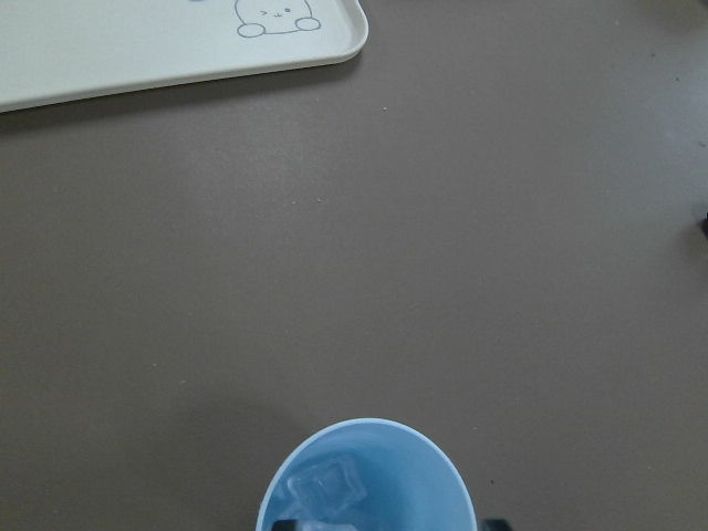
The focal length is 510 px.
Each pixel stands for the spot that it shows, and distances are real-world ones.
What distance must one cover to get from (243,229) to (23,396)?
13.2 cm

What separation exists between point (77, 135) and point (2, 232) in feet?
0.221

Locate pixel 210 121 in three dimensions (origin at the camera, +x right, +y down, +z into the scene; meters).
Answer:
(-0.087, -0.089, 0.311)

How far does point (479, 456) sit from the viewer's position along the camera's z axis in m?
0.275

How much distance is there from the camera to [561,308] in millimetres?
325

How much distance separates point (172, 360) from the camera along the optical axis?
0.254 m

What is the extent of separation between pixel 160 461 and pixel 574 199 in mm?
308

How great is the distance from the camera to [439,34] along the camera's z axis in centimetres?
39.3

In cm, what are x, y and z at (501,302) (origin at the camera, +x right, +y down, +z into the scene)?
(9.0, 2.1, 31.5)

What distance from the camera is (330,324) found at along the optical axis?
28.1 cm

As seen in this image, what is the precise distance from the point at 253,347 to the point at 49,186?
0.452 feet

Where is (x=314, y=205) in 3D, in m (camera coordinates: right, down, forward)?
(-0.024, -0.038, 0.307)

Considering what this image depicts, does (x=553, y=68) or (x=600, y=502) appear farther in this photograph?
(x=553, y=68)

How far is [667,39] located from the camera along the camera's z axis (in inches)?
18.46

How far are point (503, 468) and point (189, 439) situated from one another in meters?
0.163

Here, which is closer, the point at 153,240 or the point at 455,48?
the point at 153,240

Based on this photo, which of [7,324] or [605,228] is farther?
[605,228]

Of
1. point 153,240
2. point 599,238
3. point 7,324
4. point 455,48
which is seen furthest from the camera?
point 455,48

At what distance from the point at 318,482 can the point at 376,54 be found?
285 millimetres

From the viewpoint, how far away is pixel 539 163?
1.208 feet

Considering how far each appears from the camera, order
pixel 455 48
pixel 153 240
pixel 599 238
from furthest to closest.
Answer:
pixel 455 48 > pixel 599 238 > pixel 153 240

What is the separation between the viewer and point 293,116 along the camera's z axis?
328 millimetres

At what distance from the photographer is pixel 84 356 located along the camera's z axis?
0.244 m
